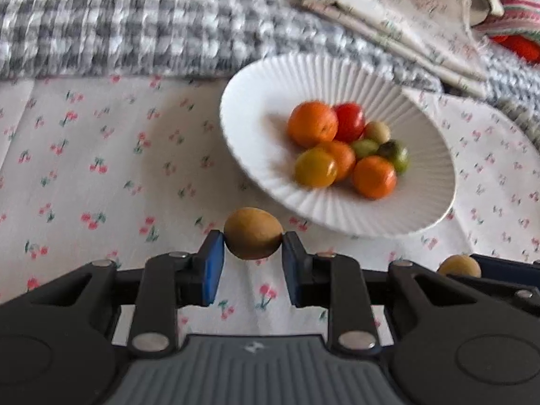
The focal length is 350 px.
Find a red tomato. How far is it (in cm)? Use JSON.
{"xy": [350, 115], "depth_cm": 30.8}
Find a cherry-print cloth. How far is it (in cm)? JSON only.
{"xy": [11, 185], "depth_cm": 22.3}
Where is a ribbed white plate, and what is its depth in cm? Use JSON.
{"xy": [259, 100], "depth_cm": 31.1}
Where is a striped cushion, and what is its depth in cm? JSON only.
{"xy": [539, 12], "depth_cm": 47.5}
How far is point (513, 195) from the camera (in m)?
0.325
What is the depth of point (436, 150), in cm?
30.1
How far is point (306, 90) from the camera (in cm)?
34.3
